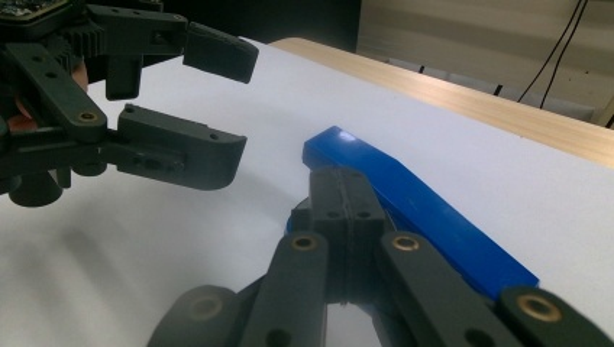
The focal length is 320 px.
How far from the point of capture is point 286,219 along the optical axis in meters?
0.192

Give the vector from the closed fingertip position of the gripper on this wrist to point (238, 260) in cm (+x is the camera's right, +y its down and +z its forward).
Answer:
(-4.6, 4.1, 5.9)

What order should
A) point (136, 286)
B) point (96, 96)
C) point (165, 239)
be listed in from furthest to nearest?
point (96, 96), point (165, 239), point (136, 286)

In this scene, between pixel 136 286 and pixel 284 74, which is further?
pixel 284 74

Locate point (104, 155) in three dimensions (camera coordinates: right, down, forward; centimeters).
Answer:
(-6.4, -0.6, 9.9)

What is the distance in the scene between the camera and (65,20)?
134 millimetres

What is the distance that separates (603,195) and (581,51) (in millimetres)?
1145

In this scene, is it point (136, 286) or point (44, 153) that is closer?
point (44, 153)

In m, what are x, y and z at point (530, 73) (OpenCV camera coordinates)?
(0.793, -0.354, 1.104)

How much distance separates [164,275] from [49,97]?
0.106m

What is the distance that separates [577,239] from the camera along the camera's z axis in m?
0.170

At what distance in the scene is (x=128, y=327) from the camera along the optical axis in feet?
0.481

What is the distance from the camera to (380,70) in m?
0.404

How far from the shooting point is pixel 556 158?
22.2 cm

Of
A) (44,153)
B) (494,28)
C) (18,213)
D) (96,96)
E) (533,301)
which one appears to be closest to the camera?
(533,301)

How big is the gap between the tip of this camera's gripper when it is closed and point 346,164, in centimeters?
3.1

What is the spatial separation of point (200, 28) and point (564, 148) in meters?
0.298

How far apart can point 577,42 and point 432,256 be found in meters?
1.330

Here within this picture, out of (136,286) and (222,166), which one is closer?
(222,166)

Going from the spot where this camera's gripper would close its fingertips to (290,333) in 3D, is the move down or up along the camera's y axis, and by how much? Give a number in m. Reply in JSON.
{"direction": "down", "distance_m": 0.016}

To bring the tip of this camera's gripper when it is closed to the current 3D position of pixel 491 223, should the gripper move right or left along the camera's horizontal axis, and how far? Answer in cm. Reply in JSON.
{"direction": "right", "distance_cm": 9.8}

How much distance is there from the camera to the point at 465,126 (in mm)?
258

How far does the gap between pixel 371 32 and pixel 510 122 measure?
131.8cm

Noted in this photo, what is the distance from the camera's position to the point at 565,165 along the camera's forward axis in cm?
21.5

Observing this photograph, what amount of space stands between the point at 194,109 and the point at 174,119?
0.706ft

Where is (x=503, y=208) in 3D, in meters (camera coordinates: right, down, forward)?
(0.119, 0.022, 0.189)

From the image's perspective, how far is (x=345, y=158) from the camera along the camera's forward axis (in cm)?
14.3
